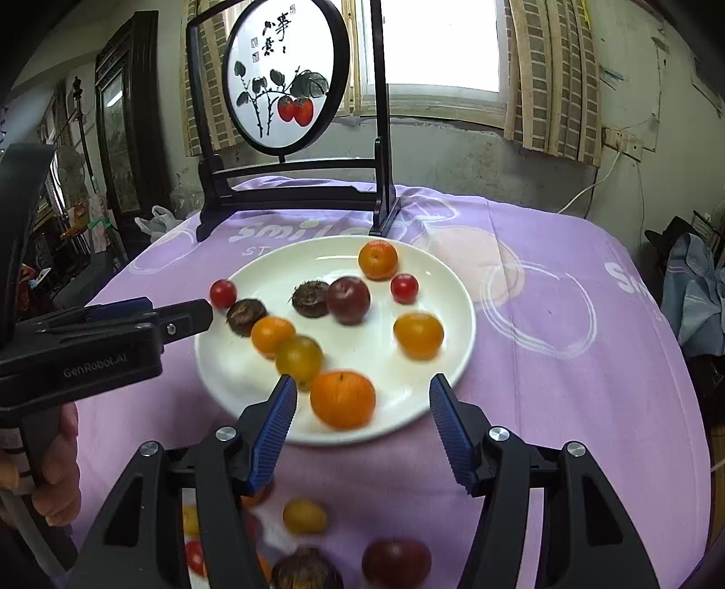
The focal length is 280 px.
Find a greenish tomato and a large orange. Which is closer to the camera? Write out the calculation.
Greenish tomato: at (298, 357), depth ~ 19.7 cm
Large orange: at (342, 399), depth ~ 16.8 cm
Depths: 16.8 < 19.7
Closer to the camera: large orange
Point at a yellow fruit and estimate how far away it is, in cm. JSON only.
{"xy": [304, 515], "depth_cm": 12.8}
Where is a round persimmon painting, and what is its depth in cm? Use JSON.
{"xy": [283, 86], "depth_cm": 29.8}
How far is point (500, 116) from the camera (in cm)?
68.6
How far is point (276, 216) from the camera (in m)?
0.468
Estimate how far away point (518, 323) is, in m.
0.247
